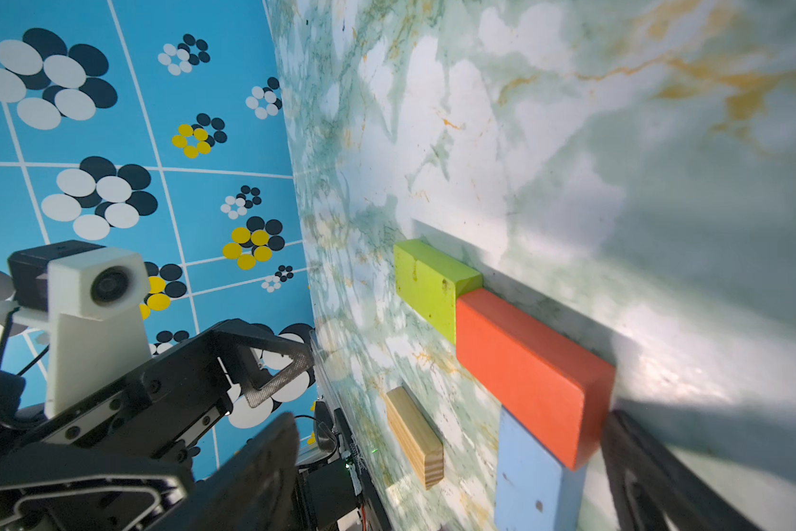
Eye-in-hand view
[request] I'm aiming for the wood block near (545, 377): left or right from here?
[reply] Right
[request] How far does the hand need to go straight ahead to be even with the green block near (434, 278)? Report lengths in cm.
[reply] 5.8 centimeters
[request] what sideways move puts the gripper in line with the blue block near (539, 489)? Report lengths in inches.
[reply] Right by 1.2 inches
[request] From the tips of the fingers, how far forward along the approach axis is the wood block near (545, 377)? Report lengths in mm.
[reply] 5 millimeters
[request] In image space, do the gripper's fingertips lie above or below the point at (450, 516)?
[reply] Above
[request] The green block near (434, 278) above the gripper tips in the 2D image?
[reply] Yes
